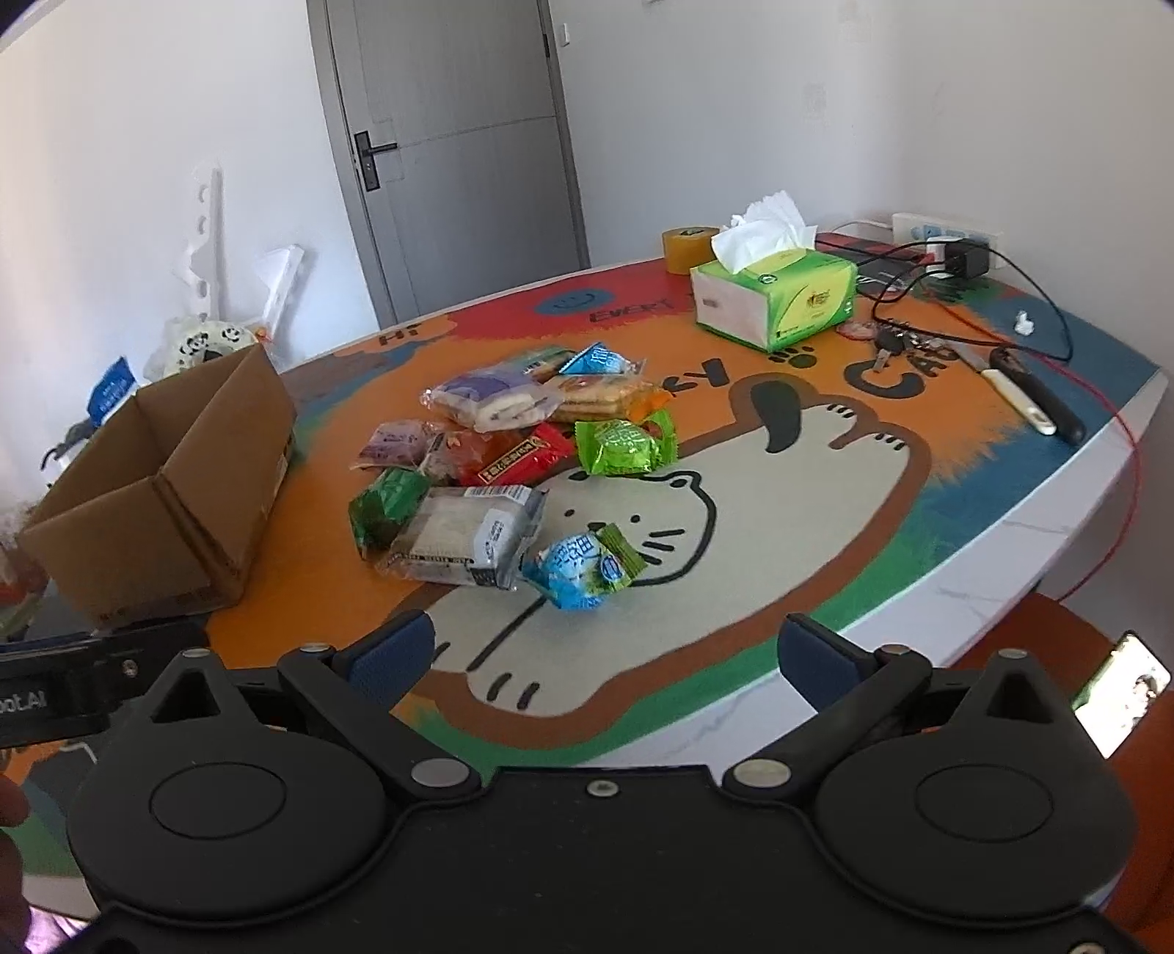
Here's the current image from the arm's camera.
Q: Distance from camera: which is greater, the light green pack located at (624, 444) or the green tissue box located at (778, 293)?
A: the green tissue box
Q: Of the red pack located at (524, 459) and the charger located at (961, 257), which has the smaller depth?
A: the red pack
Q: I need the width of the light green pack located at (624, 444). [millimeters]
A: about 33 mm
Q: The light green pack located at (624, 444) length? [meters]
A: about 0.059 m
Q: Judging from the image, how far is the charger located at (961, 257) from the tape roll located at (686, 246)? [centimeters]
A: about 35.4 cm
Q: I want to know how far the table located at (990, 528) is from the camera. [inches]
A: about 9.7 in
